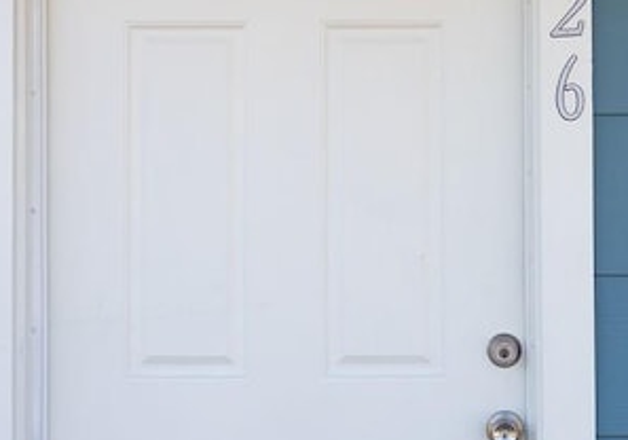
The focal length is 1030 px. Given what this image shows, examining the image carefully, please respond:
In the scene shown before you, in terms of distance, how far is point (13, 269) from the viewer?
74.2 inches

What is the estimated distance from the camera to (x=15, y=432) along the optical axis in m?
1.89

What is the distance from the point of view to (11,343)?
1.88 metres

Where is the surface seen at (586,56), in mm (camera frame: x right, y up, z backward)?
(497, 298, -1880)

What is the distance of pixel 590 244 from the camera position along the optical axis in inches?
74.0

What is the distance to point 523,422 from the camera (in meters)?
1.95

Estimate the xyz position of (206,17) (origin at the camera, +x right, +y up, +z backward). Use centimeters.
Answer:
(-20, 38, -198)

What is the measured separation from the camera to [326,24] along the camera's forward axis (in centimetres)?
198

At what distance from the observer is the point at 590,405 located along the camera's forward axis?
6.16ft

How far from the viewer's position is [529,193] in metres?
1.94

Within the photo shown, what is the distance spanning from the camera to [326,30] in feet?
6.50
